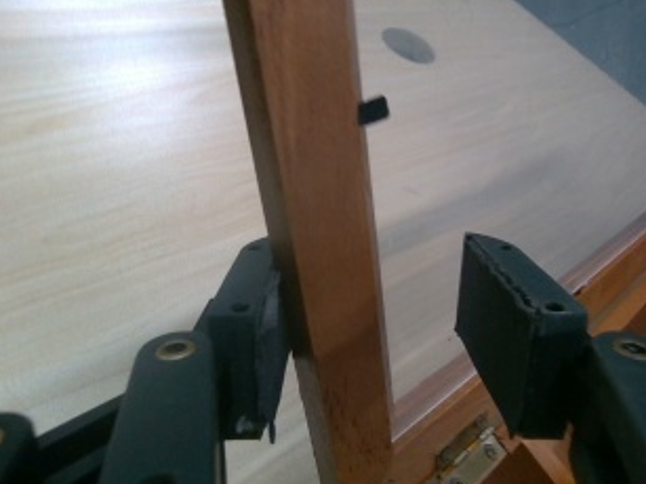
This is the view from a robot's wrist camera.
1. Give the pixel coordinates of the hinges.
x=466, y=459
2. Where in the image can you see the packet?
I can't see the packet here.
